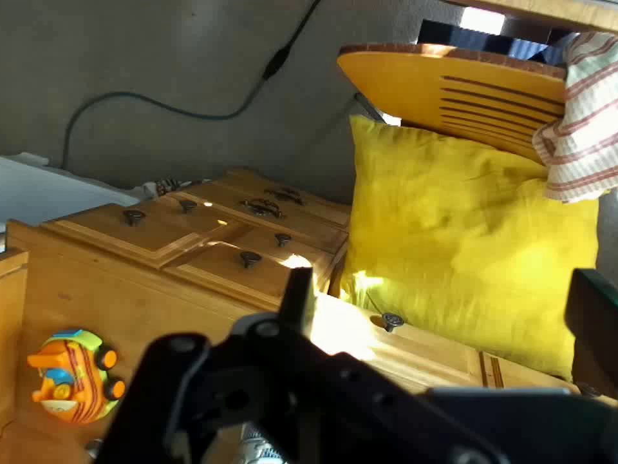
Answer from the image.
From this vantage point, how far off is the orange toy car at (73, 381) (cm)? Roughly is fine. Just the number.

61

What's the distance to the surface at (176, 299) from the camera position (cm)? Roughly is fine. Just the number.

60

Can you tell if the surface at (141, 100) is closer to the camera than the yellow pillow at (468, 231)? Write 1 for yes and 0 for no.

0

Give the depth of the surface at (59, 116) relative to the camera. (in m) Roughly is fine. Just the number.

1.44

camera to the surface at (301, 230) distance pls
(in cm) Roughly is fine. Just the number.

95

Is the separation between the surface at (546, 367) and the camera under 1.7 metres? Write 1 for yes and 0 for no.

1

